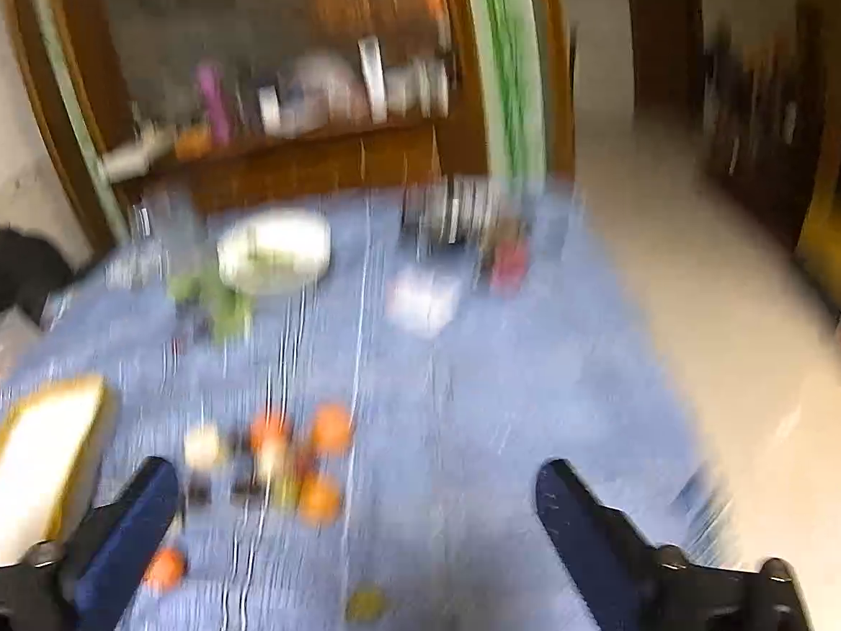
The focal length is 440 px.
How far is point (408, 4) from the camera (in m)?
1.008
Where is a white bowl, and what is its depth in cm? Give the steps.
Location: (276, 250)
Opposite edges: (217, 256), (330, 248)
Span in pixels = √((330 - 217)² + (256 - 248)²) = 113 px
Physical span ≈ 15.8 cm
Distance = focal length × physical span / span in pixels = 440 × 15.8 / 113 = 61.5 cm
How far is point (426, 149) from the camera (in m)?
1.138
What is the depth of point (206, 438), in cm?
40.1
